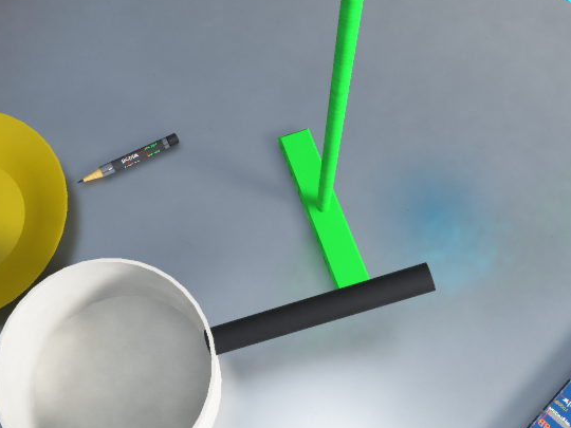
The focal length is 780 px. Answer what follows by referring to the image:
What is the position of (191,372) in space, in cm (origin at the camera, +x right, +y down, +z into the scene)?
(-8.0, 13.6, 65.8)

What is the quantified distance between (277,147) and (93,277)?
221 mm

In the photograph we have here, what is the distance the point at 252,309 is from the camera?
2.241ft

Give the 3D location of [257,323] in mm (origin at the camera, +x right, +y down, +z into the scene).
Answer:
(-21, 82, 575)

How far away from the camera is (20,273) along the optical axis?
0.676 meters

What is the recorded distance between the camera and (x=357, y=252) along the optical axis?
0.692m

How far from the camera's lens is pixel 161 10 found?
0.797 metres

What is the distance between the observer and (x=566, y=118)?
0.752 m

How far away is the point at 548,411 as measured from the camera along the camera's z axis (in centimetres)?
63.5

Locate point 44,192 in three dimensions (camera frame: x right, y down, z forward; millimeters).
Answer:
(-224, -20, 707)

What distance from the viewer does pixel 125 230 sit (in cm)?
70.9

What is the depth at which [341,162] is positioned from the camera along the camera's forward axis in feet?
2.412

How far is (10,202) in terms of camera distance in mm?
714
